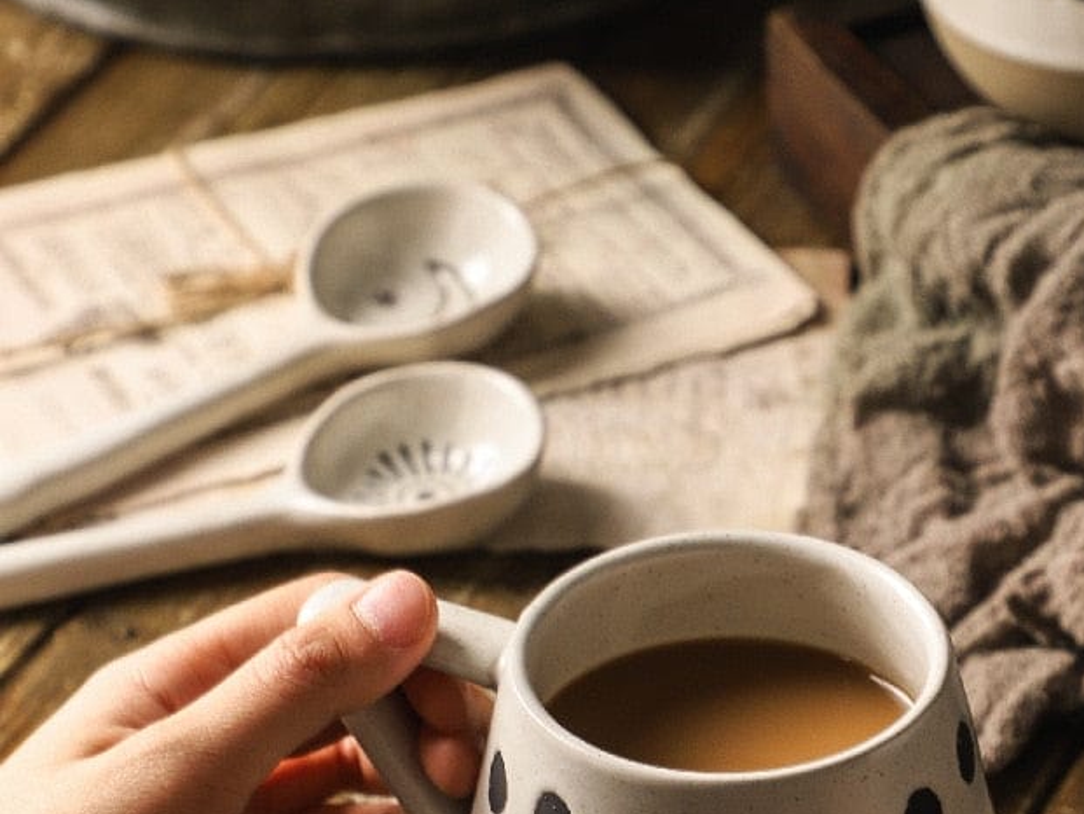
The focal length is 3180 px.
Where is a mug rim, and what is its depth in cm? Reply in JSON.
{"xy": [721, 544], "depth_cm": 59.3}
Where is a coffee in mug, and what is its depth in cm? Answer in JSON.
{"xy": [727, 704], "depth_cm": 59.2}
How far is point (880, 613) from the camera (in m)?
0.586
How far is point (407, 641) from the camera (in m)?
0.573
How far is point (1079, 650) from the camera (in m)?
0.731
